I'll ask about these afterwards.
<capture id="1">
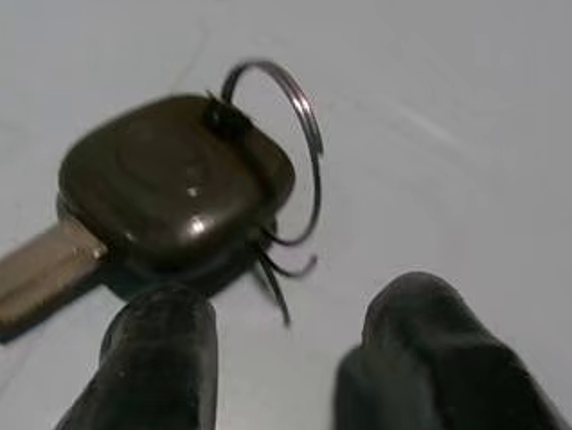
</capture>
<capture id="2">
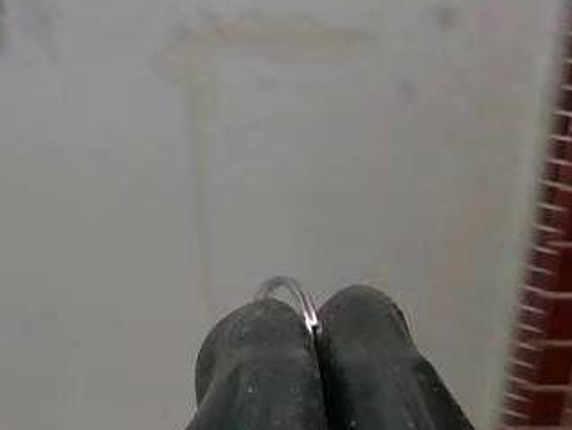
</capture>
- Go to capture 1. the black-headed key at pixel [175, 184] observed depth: 4.4 inches
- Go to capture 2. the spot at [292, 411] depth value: 2.6 inches
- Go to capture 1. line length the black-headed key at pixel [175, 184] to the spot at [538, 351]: 2.5 inches
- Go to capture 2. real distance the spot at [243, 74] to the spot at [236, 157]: 2.9 inches
